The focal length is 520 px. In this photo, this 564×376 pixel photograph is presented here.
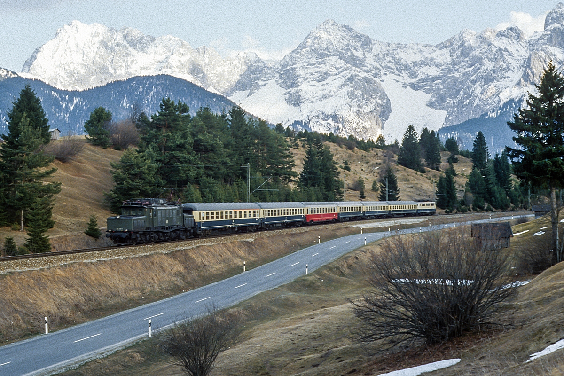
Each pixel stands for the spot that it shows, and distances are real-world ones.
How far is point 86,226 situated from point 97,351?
38.8 metres

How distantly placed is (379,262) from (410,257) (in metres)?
1.25

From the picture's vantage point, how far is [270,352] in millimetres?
23797

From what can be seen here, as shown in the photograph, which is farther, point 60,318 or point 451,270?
point 60,318

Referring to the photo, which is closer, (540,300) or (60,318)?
(540,300)

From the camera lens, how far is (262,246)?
56094 millimetres

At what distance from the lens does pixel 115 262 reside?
36.7 m

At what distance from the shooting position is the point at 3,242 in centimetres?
4641

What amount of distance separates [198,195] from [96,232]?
50.0ft

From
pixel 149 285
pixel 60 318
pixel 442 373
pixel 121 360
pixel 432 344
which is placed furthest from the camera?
pixel 149 285

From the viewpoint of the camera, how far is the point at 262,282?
4194 centimetres

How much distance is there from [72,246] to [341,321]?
1251 inches

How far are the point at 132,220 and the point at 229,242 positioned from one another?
1283 cm

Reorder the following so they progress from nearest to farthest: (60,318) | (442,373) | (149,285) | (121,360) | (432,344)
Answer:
(442,373)
(432,344)
(121,360)
(60,318)
(149,285)

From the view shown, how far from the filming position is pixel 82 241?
166 ft

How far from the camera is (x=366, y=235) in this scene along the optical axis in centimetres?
7512

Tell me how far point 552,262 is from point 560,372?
91.8 ft

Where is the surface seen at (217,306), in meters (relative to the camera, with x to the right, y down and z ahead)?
(-4.11, 7.55, 32.84)

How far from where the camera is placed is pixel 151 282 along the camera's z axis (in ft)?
125

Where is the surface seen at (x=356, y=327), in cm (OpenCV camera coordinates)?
(365, 678, 2512)

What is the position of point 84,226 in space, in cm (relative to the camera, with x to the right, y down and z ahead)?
(-2297, 451, 6003)

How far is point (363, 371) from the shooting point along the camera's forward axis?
54.8 feet

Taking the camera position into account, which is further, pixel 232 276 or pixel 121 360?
pixel 232 276
